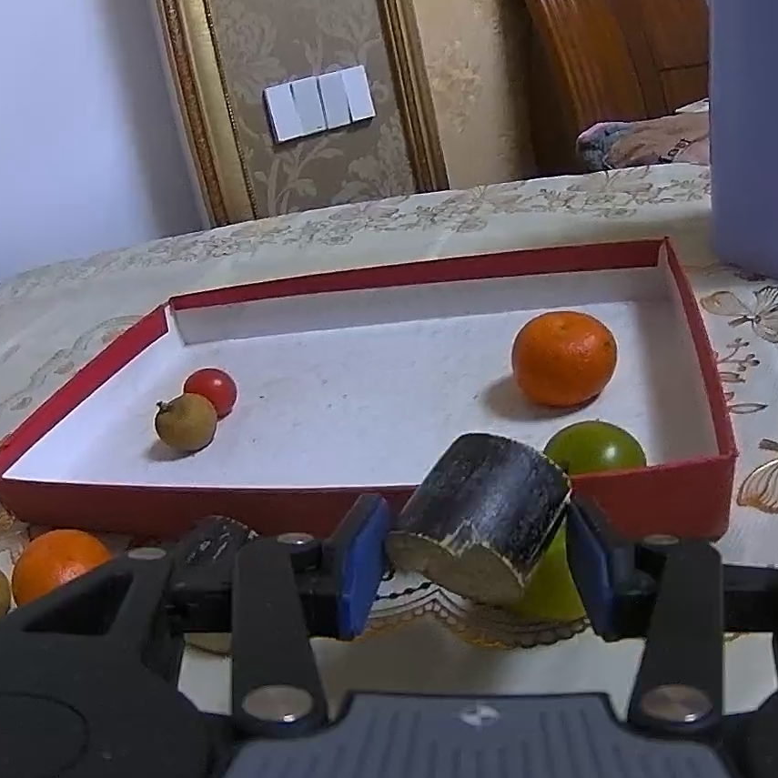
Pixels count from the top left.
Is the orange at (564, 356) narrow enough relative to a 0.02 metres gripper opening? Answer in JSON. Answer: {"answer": false}
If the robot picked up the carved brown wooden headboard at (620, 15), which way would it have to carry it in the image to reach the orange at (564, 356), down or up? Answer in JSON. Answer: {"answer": "down"}
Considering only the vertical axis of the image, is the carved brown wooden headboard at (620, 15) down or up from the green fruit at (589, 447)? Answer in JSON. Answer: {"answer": "up"}
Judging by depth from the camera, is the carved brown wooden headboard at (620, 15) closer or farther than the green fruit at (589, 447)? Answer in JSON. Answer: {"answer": "farther"}
